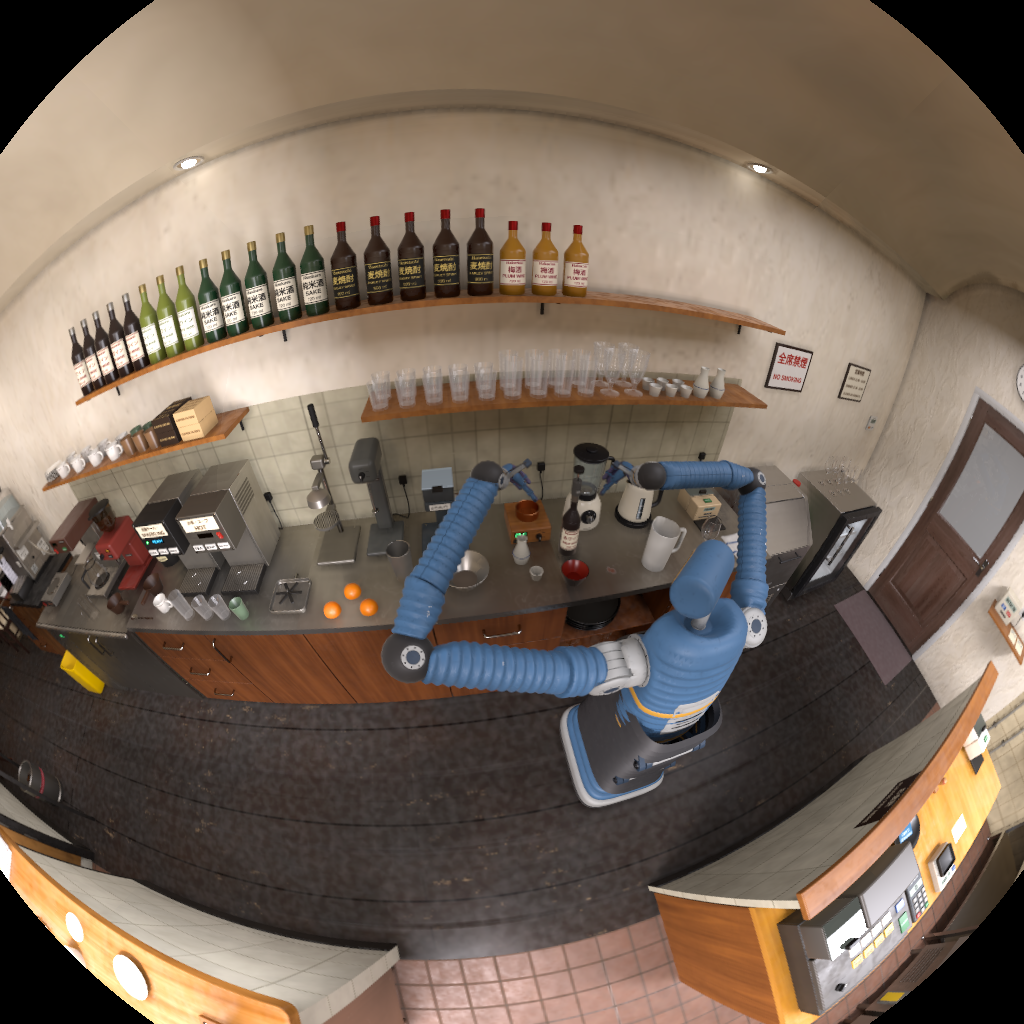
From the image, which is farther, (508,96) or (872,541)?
(872,541)

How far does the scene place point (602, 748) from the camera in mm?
1232

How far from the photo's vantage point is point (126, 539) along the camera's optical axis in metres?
1.224

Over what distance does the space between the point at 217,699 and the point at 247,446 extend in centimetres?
164.1

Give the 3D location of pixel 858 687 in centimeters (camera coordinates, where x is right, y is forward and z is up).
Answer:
(245.9, 164.8, -124.6)

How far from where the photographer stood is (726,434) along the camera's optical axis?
177.6 centimetres

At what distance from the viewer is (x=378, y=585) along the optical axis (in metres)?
1.398

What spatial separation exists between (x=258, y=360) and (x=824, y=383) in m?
2.932

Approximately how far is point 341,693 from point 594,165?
252.3cm

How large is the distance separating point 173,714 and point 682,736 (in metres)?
2.863

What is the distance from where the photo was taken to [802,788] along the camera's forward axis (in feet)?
4.110

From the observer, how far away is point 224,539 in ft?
3.685

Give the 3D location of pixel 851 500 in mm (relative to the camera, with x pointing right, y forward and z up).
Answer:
(2351, 1857, 80)

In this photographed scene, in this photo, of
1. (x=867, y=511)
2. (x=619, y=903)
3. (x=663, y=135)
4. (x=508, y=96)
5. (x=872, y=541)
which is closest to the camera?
(x=508, y=96)

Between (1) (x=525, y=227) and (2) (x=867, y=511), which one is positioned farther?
(2) (x=867, y=511)

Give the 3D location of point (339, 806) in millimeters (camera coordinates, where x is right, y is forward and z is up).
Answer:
(-853, 1321, -1456)

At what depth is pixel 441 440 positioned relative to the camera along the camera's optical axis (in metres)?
1.530

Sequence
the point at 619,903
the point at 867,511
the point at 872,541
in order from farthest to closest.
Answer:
the point at 872,541, the point at 867,511, the point at 619,903

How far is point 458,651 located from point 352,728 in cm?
148.1

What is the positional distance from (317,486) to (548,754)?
1.644 metres

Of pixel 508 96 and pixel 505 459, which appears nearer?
pixel 508 96

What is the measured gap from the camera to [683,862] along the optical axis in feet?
3.613

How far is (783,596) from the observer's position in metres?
2.344
